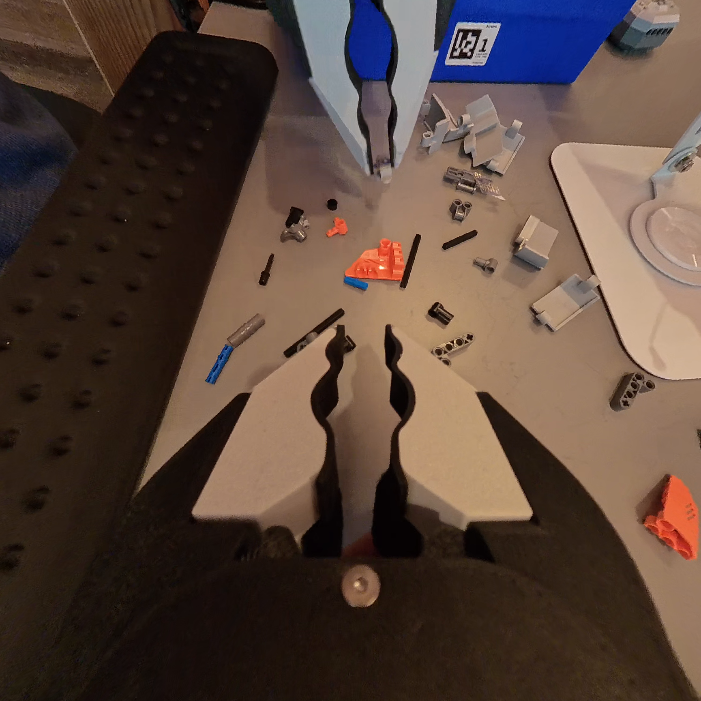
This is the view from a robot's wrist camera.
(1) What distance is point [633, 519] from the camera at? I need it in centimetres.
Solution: 17.6 cm
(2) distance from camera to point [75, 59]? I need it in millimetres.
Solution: 1442 mm
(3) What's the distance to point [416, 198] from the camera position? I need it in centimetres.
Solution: 25.8 cm
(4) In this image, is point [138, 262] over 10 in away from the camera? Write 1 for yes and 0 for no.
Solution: 0
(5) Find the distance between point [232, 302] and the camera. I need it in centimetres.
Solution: 21.0 cm
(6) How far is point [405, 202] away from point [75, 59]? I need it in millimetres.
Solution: 1987 mm
